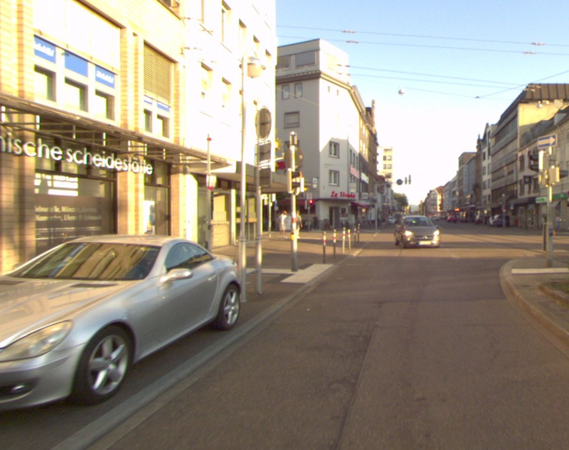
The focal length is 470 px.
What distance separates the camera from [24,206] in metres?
10.6

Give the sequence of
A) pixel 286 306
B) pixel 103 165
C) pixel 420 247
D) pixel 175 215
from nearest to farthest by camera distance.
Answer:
1. pixel 286 306
2. pixel 103 165
3. pixel 175 215
4. pixel 420 247

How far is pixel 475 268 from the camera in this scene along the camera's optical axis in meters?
12.6

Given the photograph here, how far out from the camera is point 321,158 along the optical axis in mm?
49306

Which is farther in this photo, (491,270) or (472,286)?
(491,270)

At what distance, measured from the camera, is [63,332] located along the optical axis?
14.3 ft

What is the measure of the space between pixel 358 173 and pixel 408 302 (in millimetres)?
53378

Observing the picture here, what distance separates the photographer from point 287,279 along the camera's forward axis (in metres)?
12.2

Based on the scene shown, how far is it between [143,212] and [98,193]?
1415 millimetres

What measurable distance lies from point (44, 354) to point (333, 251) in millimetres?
16883

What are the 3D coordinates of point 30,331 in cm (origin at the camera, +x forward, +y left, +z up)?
(435, 187, -83)

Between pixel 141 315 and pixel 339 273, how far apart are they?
8.87 metres

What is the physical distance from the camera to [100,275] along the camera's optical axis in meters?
6.57

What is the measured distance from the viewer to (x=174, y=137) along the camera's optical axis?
641 inches

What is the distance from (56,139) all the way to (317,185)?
3913 cm

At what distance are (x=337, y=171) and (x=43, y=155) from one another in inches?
1672

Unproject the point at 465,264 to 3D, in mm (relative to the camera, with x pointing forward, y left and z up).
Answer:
(13661, -5652, -1249)

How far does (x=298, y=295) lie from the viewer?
9958mm

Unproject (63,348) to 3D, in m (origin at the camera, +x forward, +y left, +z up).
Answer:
(4.17, 1.58, -0.94)

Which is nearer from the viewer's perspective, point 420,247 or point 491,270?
point 491,270

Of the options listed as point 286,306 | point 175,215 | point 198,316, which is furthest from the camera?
point 175,215

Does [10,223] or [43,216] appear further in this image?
[43,216]

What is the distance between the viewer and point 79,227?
12.7 meters
